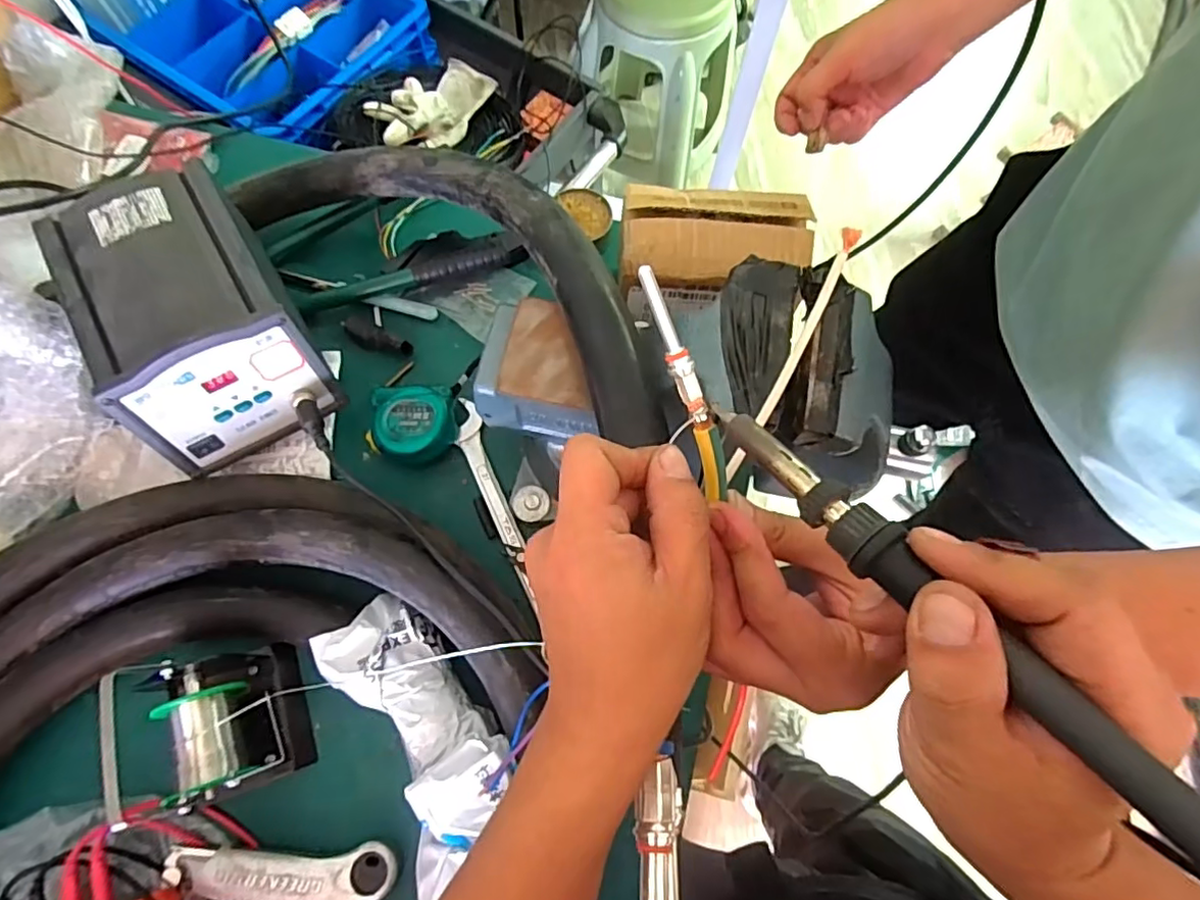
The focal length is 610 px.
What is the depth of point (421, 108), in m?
0.709
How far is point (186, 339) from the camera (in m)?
0.409
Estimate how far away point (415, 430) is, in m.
0.482
